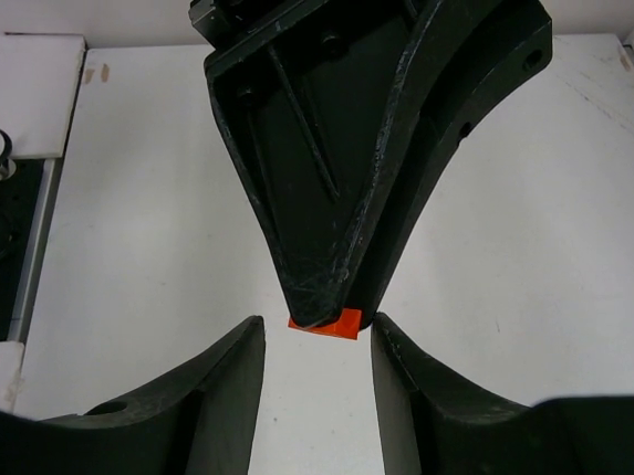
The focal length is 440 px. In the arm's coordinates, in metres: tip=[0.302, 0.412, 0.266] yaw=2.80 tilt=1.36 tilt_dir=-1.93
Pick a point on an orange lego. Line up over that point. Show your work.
Orange lego: at (350, 324)
Spot straight below the gripper: (317, 324)
Offset right in the image ≈ 0.010 m
Offset up in the image ≈ -0.006 m
Image right, in the arm's axes = (cos(yaw), sin(yaw)) = (cos(2.80), sin(2.80)) = (-0.942, 0.335)
Image up, in the arm's axes = (-sin(yaw), cos(yaw)) = (-0.335, -0.942)
Move = offset right × image right + offset up × image up = 0.010 × (-0.942, 0.335) + (-0.006) × (-0.335, -0.942) = (-0.007, 0.009) m
Goal = tip + move = (0.302, 0.412) + (-0.007, 0.009) = (0.295, 0.421) m
Distance to move = √((-0.007)² + 0.009²) = 0.011 m
Lined up before moving (within 0.02 m)? 0.011 < 0.02, so yes
